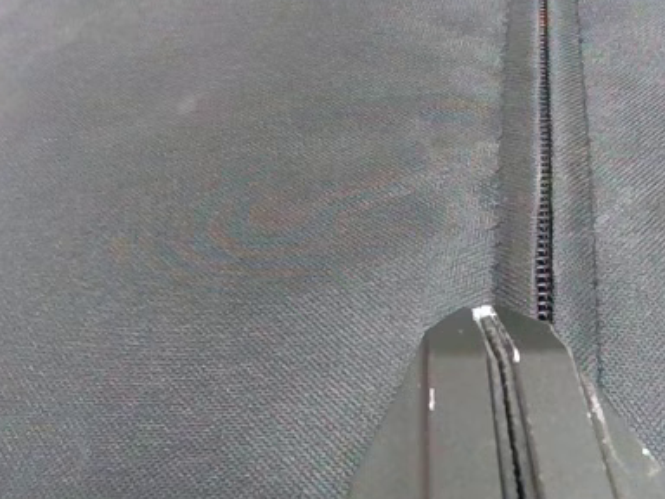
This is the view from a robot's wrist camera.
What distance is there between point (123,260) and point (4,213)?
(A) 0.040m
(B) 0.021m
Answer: (A) 0.040m
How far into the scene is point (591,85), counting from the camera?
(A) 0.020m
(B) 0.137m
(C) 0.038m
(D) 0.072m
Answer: (B) 0.137m
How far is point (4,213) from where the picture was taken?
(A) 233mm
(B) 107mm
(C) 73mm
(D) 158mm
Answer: (D) 158mm
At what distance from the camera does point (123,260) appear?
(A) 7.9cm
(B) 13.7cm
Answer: (B) 13.7cm
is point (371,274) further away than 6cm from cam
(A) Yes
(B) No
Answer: (A) Yes
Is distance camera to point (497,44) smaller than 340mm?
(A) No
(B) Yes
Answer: (B) Yes
